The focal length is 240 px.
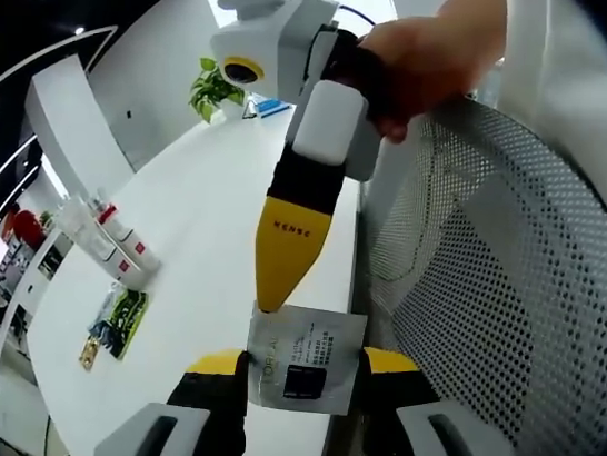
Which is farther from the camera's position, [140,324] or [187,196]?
[187,196]

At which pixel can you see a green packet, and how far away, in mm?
(118,324), 249 mm

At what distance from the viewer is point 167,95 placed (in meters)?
2.119

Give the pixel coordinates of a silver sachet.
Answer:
(305, 356)

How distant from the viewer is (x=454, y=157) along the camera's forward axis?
147 mm

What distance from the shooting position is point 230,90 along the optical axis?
0.895m

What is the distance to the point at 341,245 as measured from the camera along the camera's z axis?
0.256 meters

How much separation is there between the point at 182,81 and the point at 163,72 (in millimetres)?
313

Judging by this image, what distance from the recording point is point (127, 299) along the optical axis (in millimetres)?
283

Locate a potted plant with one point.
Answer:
(212,90)

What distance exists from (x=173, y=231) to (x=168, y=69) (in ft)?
8.928

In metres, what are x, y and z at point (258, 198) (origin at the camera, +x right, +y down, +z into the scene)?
(-0.073, -0.048, 0.378)

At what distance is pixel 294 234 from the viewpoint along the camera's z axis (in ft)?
0.296

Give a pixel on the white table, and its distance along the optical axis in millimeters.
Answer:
(212, 218), 374 millimeters

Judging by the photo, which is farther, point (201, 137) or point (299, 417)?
point (201, 137)

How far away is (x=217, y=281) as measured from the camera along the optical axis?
26.4 centimetres

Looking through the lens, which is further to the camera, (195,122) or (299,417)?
(195,122)

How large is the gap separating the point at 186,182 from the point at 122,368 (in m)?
0.475

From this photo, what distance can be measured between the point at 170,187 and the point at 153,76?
260.3 cm

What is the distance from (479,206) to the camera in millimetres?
122

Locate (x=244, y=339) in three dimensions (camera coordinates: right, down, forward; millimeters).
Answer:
(-56, 105, 199)

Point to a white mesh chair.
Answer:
(488, 261)
